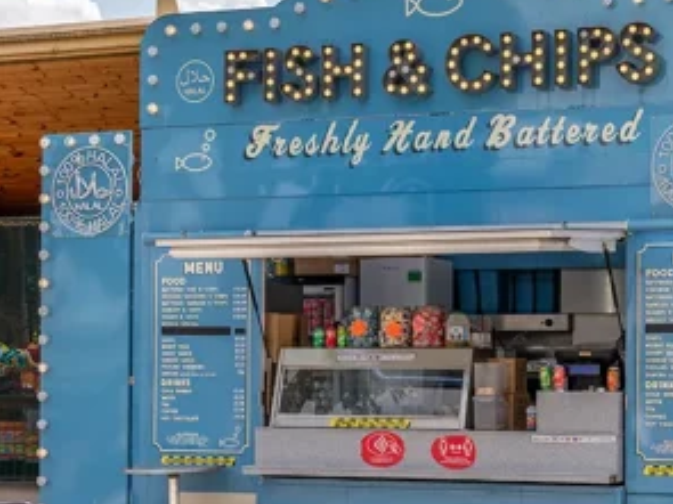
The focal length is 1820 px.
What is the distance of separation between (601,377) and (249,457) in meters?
2.43

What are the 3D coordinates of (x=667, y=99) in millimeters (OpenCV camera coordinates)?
(2079, -965, 11409)

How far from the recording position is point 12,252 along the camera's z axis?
807 inches

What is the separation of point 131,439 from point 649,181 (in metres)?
4.02

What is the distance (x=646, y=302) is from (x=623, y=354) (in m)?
0.46

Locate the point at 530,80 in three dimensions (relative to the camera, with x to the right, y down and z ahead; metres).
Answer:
(1.25, -1.11, 11.80)

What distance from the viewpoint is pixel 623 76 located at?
37.8ft

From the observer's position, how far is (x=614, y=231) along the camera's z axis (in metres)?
11.1

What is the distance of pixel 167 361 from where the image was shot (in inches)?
495

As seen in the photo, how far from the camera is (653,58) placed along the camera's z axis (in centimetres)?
1146

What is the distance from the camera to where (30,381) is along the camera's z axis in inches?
804

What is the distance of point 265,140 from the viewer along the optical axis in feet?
41.2

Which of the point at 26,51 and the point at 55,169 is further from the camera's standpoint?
the point at 26,51

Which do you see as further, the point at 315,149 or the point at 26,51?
the point at 26,51

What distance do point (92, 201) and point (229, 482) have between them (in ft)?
7.24

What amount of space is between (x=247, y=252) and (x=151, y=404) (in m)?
1.46

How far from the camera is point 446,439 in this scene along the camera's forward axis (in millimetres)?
11657

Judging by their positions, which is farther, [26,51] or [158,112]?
[26,51]

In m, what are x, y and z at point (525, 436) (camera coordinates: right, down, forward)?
(1.20, 1.17, 11.47)

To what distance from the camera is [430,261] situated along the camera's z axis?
12.3 metres

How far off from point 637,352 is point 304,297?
101 inches
